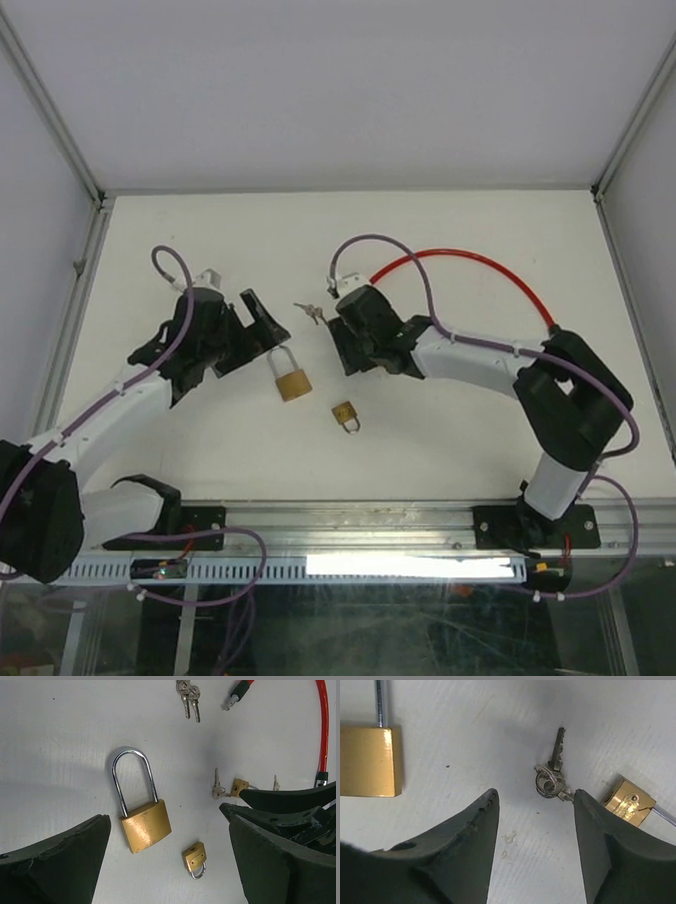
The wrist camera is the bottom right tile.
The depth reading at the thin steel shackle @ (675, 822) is 0.184 metres.
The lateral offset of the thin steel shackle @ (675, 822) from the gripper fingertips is 0.093 metres right.
